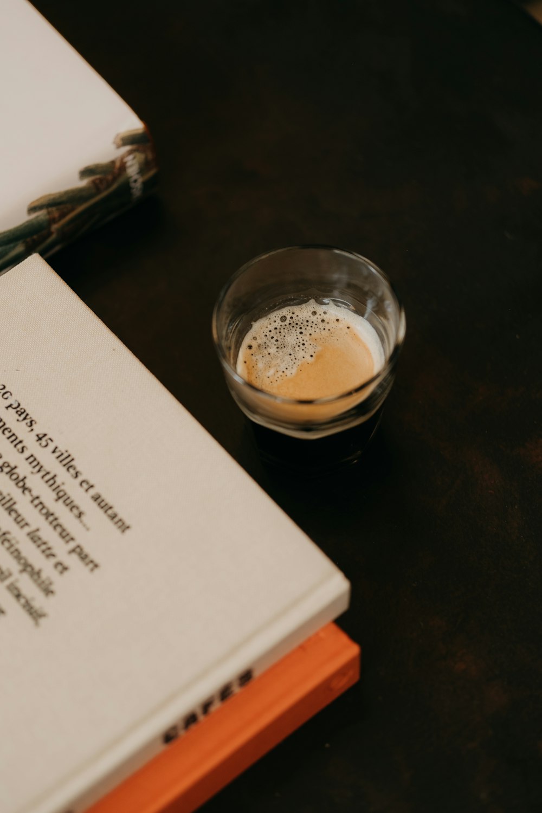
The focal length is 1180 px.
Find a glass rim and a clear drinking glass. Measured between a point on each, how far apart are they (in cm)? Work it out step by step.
Glass rim: at (327, 398), depth ≈ 38.1 cm
Clear drinking glass: at (317, 416), depth ≈ 39.8 cm
Gap in the image plane ≈ 0.7 cm
Depth gap = 39.8 - 38.1 = 1.7 cm
Total distance = √(gap in the image plane² + depth gap²) = √(0.7² + 1.7²) = 1.8 cm
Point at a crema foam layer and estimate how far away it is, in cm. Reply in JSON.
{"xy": [309, 351], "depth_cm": 43.4}
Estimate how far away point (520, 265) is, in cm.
48.9
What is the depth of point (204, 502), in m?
0.394
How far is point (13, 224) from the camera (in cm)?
45.7
